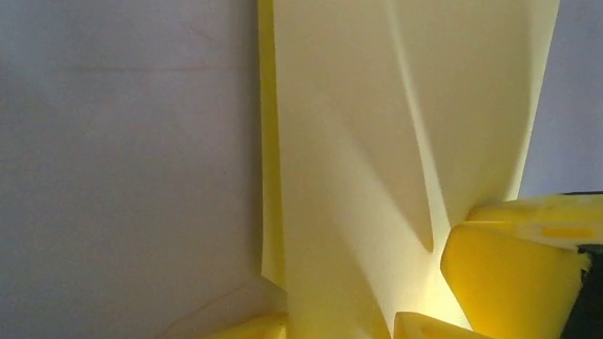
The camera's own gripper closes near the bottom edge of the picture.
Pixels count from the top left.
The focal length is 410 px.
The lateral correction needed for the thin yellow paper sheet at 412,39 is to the right.
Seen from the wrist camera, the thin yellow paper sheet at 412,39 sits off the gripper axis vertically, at six centimetres up.
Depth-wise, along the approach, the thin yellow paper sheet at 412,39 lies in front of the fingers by three centimetres.
